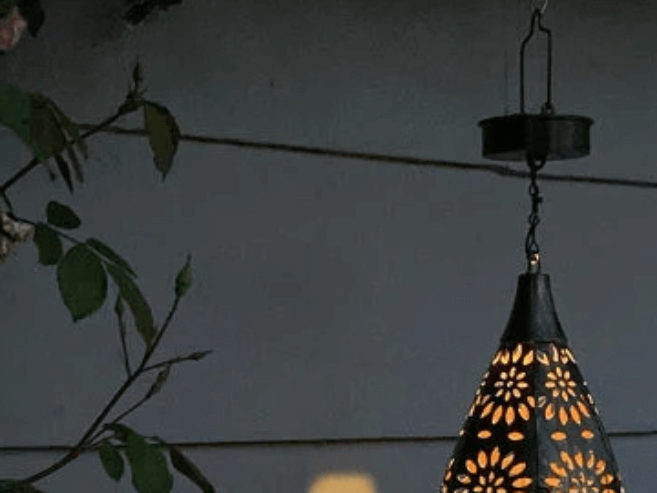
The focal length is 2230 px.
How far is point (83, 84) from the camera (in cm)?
141.4
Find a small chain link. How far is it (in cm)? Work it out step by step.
Position in the image: (533, 218)
Endpoints: (531, 271), (533, 165)
Size in the image = √((533 - 531)² + (271 - 165)²) = 106 px
True size ≈ 6.8 cm
Distance from the camera = focal length × true size / size in the image = 2230 × 6.8 / 106 = 143.1 cm
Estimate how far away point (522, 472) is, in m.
1.377
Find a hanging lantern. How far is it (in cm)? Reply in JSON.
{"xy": [530, 420], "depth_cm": 137.9}
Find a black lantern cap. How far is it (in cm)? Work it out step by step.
Position in the image: (535, 137)
Endpoints: (482, 139), (588, 136)
Size in the image = √((588 - 482)² + (139 - 136)²) = 106 px
True size ≈ 6.7 cm
Distance from the camera = focal length × true size / size in the image = 2230 × 6.7 / 106 = 141.0 cm
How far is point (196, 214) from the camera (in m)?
1.463
